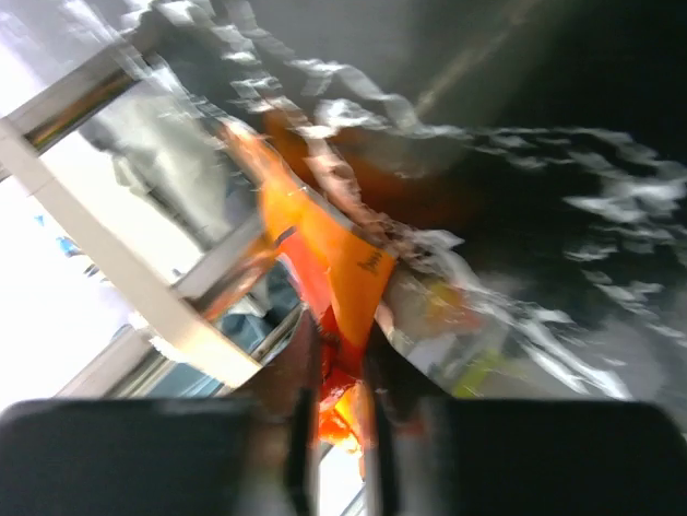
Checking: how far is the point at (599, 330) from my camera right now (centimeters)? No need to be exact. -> That's 8 centimeters.
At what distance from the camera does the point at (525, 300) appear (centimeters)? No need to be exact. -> It's about 9 centimeters away.
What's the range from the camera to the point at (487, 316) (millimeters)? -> Its depth is about 105 millimeters.
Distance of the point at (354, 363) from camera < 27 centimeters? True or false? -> True.
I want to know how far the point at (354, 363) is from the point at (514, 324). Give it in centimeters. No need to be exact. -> Best guess: 4 centimeters.
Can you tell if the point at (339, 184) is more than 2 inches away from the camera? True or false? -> True.
